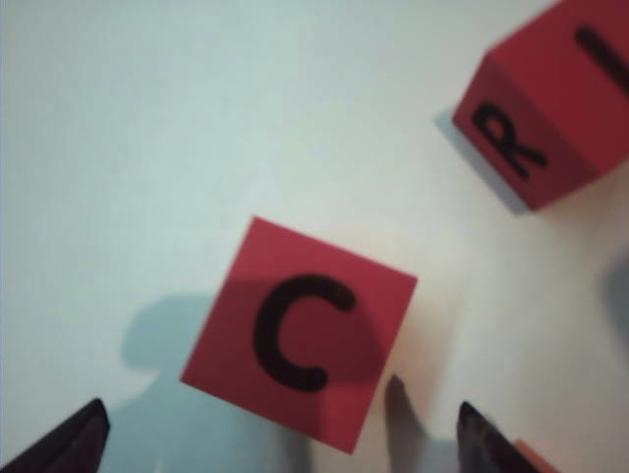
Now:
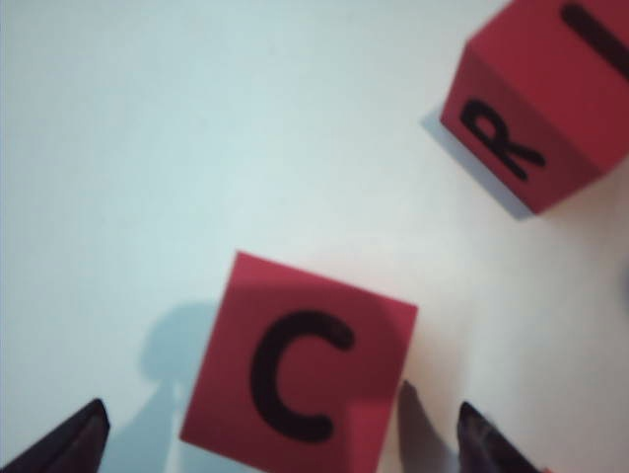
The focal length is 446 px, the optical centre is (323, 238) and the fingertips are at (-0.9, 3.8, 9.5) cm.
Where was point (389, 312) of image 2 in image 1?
[390, 281]
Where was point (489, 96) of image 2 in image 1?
[502, 100]
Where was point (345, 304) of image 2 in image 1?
[350, 271]
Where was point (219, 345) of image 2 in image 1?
[228, 299]
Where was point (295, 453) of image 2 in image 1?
[290, 400]
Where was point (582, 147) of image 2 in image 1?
[582, 151]
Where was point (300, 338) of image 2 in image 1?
[304, 298]
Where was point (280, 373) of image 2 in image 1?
[282, 329]
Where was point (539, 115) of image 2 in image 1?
[546, 119]
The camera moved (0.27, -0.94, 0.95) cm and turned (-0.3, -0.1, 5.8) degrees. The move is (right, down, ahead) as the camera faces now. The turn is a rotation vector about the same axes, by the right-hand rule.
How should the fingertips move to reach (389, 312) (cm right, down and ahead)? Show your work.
Same point in image 1: (390, 281)
Lens distortion: small
Without the rotation = (390, 281) rotated by (0.3, 0.1, -5.8) degrees = (395, 272)
Disparity in y = 272 - 312 = -40 px
Pixels from centre = 272 - 238 = 34 px
Depth = (focal length * move down - pixels from centre * move ahead) / disparity = (446 * (-0.94) - 34 * 0.95) / (-40) = (-419.24 - 32.3) / (-40) = -451.54 / (-40) = 11.3 cm
Right of the camera = (x - centre x) * depth / focal length = (389 - 323) * 11.3 / 446 = 1.7 cm
Down from the camera = (y - centre y) * depth / focal length = (312 - 238) * 11.3 / 446 = 1.9 cm
Offset = (right, down, depth) - fingertips = (1.7, 1.9, 11.3) - (-0.9, 3.8, 9.5) = (2.6, -1.9, 1.8) cm
Would closing now pinch that exact spot? no
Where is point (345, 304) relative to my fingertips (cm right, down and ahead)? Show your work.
Same point in image 1: (350, 271)
Lens distortion: small
Without the rotation = (350, 271) rotated by (0.3, 0.1, -5.8) degrees = (354, 266)
Disparity in y = 266 - 304 = -38 px
Pixels from centre = 266 - 238 = 28 px
Depth = (focal length * move down - pixels from centre * move ahead) / disparity = (446 * (-0.94) - 28 * 0.95) / (-38) = (-419.24 - 26.6) / (-38) = -445.84 / (-38) = 11.7 cm
Right of the camera = (x - centre x) * depth / focal length = (345 - 323) * 11.7 / 446 = 0.6 cm
Down from the camera = (y - centre y) * depth / focal length = (304 - 238) * 11.7 / 446 = 1.7 cm
Offset = (right, down, depth) - fingertips = (0.6, 1.7, 11.7) - (-0.9, 3.8, 9.5) = (1.5, -2.1, 2.2) cm
Would closing now pinch that exact spot? no
